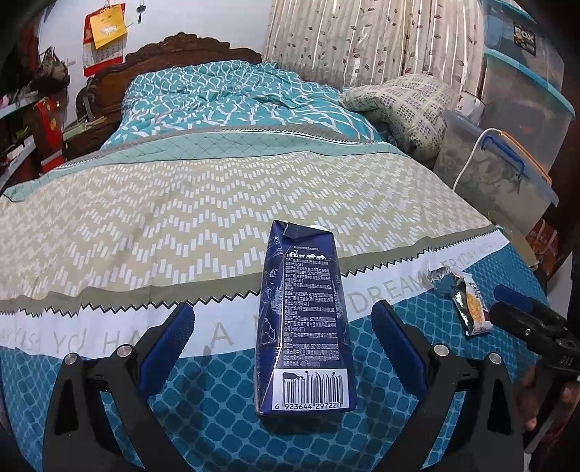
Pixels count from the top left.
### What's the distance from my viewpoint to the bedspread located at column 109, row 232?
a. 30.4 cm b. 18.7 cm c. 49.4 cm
b. 18.7 cm

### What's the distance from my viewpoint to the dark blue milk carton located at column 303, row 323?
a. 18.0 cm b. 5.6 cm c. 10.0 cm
c. 10.0 cm

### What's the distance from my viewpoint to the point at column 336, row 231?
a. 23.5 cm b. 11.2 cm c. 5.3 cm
a. 23.5 cm

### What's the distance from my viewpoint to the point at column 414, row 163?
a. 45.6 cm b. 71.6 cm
a. 45.6 cm

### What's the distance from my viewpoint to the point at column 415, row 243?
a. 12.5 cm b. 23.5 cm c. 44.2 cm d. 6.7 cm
b. 23.5 cm

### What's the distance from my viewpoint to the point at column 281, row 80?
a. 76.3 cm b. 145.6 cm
b. 145.6 cm

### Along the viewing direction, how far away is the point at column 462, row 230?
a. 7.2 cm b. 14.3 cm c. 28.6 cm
c. 28.6 cm

